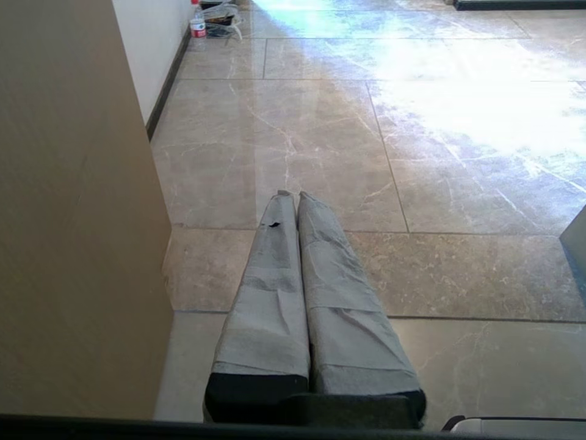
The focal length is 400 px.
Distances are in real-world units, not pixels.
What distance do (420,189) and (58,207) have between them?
98.6cm

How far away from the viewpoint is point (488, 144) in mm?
1340

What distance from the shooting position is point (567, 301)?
0.926m

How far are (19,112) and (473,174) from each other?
3.894ft

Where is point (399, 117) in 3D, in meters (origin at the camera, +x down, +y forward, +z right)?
(-0.359, 1.435, 0.369)

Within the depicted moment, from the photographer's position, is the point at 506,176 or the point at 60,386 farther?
the point at 506,176

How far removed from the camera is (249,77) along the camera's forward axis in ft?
5.279

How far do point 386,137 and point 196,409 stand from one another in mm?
1005

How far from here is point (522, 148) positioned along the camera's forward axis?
1330 mm

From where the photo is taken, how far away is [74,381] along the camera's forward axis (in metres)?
0.423

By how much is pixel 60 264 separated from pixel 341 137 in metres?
1.067

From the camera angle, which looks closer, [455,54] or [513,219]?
[513,219]

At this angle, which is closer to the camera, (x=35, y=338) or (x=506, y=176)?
(x=35, y=338)

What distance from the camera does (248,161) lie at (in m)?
1.225

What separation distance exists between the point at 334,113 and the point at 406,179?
0.396 meters

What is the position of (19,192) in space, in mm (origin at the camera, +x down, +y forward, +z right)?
(-25, 331, -242)

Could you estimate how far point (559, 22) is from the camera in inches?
82.47

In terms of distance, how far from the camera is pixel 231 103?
1468mm

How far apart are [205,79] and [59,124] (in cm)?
129.2

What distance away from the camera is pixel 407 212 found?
1.098 metres

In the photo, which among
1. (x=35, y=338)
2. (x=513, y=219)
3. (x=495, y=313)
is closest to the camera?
(x=35, y=338)

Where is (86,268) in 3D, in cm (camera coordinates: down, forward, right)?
(5.8, 45.4, -24.8)

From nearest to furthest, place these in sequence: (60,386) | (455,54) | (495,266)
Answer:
1. (60,386)
2. (495,266)
3. (455,54)
